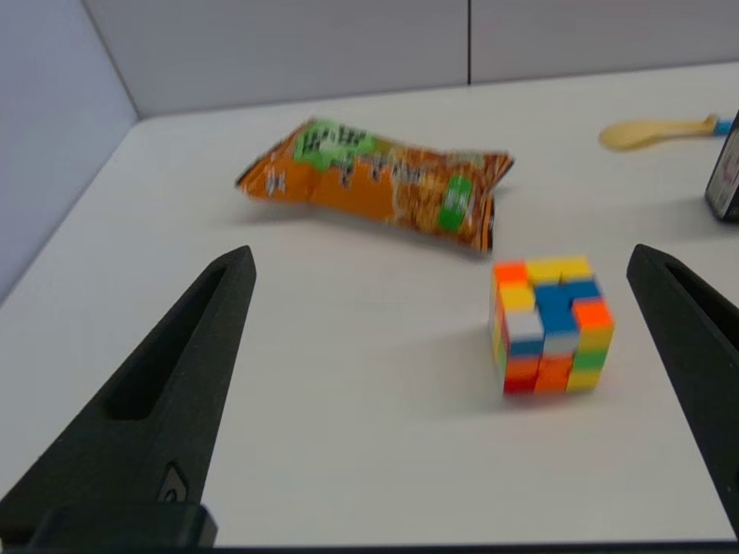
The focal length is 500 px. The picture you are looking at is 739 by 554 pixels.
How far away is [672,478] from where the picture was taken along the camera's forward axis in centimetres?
24.0

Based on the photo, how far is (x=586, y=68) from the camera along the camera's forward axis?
0.571m

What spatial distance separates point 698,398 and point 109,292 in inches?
16.43

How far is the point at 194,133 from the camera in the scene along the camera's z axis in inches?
23.29

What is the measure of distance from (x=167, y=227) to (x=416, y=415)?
29.8 centimetres

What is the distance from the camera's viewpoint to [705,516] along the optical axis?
225mm

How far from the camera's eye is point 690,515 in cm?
22.6

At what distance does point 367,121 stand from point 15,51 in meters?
0.319

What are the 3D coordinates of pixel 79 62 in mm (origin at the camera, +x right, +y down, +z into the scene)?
(-292, -218, 529)

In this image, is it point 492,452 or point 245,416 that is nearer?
point 492,452

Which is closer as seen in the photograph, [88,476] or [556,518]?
[88,476]

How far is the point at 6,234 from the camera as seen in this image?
1.409 ft

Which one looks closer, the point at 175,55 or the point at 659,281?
the point at 659,281

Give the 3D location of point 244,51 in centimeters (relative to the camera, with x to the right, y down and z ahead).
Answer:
(-14.0, -25.5, 57.6)

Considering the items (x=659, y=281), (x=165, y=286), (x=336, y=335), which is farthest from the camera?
(x=165, y=286)

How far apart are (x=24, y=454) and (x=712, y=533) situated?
38.1cm

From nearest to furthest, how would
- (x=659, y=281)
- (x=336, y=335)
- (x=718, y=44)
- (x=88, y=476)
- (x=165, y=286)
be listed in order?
(x=88, y=476) → (x=659, y=281) → (x=336, y=335) → (x=165, y=286) → (x=718, y=44)

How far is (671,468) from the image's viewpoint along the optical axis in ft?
0.799

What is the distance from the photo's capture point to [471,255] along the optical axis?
380 mm

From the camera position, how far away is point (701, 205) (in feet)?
1.258

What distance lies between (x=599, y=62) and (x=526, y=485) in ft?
1.698

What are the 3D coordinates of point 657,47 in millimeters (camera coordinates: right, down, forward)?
(336, -268, 551)

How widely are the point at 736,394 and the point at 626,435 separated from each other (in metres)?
0.212
